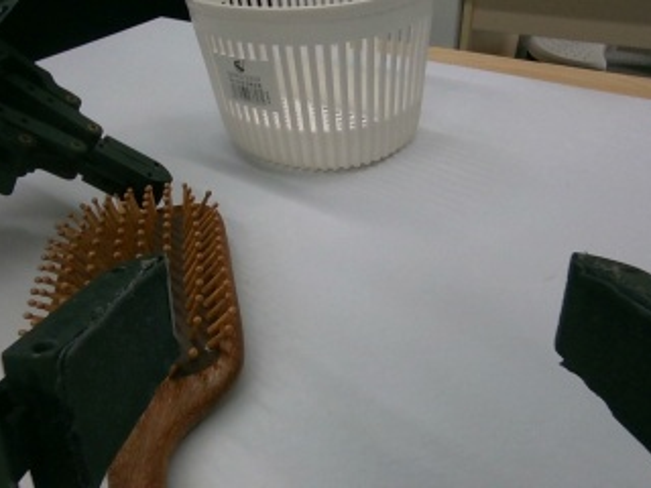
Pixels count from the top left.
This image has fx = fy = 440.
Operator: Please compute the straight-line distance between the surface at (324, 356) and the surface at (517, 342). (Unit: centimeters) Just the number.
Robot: 8.1
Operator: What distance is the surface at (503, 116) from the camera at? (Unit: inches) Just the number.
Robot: 13.1
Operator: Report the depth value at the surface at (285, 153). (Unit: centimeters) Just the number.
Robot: 28.3
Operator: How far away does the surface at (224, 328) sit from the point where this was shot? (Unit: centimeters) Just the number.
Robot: 17.7
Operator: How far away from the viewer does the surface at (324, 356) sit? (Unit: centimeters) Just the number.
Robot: 18.7
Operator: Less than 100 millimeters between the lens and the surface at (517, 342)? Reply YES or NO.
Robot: NO
